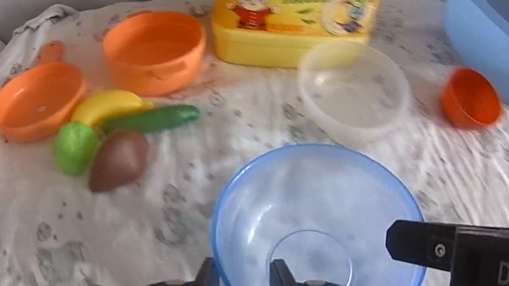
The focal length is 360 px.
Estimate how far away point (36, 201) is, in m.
0.24
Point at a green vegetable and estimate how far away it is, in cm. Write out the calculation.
Pixel: (162, 118)
Endpoints: (104, 131), (199, 110)
Size in pixels = √((199 − 104)² + (131 − 110)²) = 97 px
True size ≈ 7.7 cm
Depth = focal length × true size / size in pixels = 360 × 7.7 / 97 = 28.6 cm
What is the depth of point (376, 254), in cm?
17.4
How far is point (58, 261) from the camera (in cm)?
21.6
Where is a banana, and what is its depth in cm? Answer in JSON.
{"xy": [107, 104], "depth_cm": 26.9}
